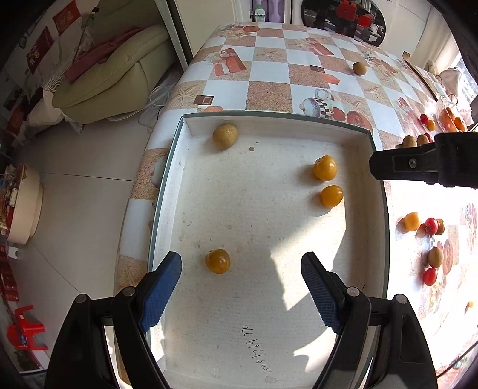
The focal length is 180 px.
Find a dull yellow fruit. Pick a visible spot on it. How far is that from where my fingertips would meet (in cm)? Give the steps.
Where the fingertips would meet: pixel (240, 252), depth ≈ 13.1 cm
Dull yellow fruit: pixel (224, 135), depth ≈ 17.7 cm
Ahead = object depth - fingertip depth = 17.7 - 13.1 = 4.6 cm
Right of the fingertips ≈ -1.6 cm
Down from the fingertips ≈ -10.4 cm
Total distance = √(ahead² + right² + down²) = √(4.6² + (-1.6)² + (-10.4)²) = 11.5 cm
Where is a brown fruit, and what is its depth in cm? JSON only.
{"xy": [359, 68], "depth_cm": 21.2}
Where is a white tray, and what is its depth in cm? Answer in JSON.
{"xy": [244, 201], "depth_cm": 17.8}
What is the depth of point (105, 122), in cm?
104.6
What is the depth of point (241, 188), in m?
0.182
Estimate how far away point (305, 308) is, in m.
0.144
